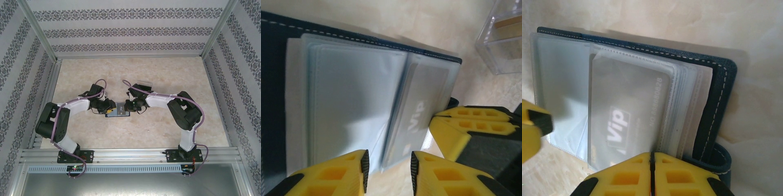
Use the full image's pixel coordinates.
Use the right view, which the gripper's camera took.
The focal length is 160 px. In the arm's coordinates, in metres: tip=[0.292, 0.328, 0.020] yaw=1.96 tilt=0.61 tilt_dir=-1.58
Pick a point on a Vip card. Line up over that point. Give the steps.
Vip card: at (628, 114)
Spot straight below the gripper: (661, 153)
Offset right in the image ≈ -0.015 m
Offset up in the image ≈ 0.026 m
Image right, in the arm's axes = (cos(yaw), sin(yaw)) = (cos(1.96), sin(1.96)) = (-0.379, 0.925)
Image up, in the arm's axes = (-sin(yaw), cos(yaw)) = (-0.925, -0.379)
Move = offset right × image right + offset up × image up = -0.015 × (-0.379, 0.925) + 0.026 × (-0.925, -0.379) = (-0.018, -0.024) m
Goal = tip + move = (0.292, 0.328) + (-0.018, -0.024) = (0.274, 0.304) m
Distance to move = √((-0.018)² + (-0.024)²) = 0.030 m
Already lined up (within 0.02 m)? 0.030 ≥ 0.02, so no
